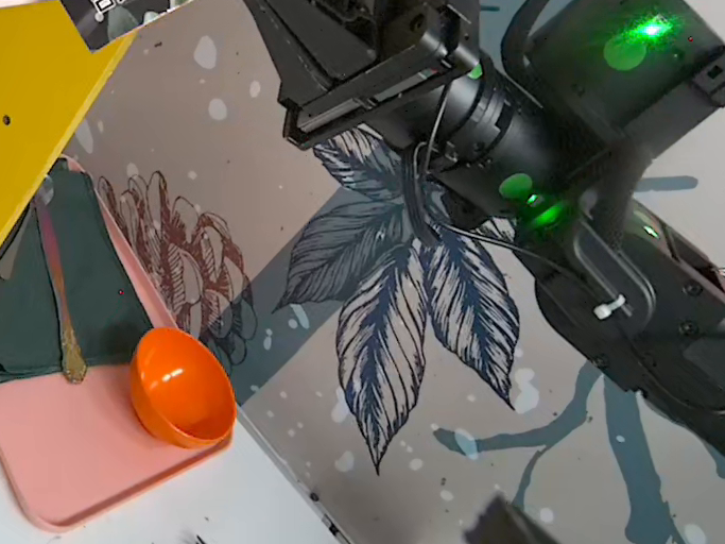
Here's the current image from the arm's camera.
Between the spot at pixel (641, 424) and the spot at pixel (343, 72), the one lying at greater depth is the spot at pixel (641, 424).
Of the spot at pixel (390, 104) and the spot at pixel (126, 475), the lower depth value goes to the spot at pixel (390, 104).
The estimated depth of the spot at pixel (106, 283) from the camera is 0.767m.
From the camera's viewpoint, the closer of the spot at pixel (609, 159) and the spot at pixel (214, 510) is the spot at pixel (609, 159).
